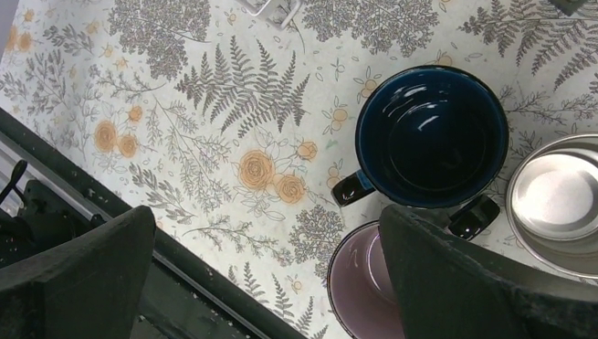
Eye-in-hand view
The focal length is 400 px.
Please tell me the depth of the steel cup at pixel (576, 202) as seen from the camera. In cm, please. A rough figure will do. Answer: 29
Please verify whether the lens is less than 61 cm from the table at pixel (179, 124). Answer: Yep
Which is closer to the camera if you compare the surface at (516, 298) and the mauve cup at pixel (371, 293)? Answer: surface at (516, 298)
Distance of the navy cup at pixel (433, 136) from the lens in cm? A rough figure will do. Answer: 32
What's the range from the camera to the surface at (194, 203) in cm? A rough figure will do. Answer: 42
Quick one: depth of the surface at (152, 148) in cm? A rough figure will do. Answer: 44
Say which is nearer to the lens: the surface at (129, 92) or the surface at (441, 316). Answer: surface at (441, 316)
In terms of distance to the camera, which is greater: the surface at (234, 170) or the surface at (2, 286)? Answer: surface at (234, 170)
